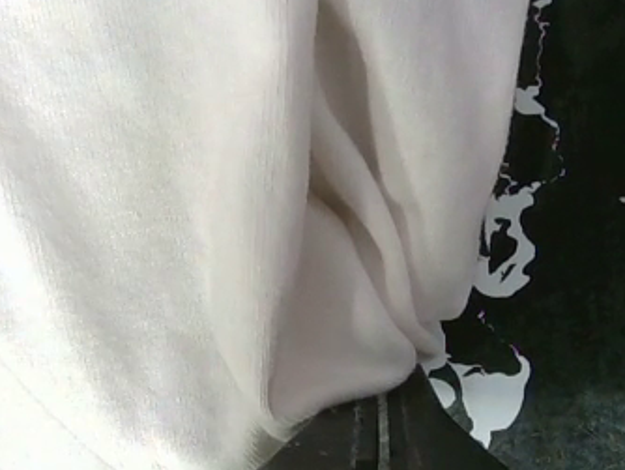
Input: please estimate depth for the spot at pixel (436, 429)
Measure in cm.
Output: 9.9 centimetres
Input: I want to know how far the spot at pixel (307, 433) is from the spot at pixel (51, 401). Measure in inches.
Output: 2.0 inches
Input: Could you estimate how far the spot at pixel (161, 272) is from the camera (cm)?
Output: 11.9 centimetres
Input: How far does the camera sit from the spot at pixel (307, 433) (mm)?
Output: 100 millimetres
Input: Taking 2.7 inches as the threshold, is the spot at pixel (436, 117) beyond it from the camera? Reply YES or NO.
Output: YES
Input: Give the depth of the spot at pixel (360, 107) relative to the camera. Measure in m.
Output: 0.114 metres
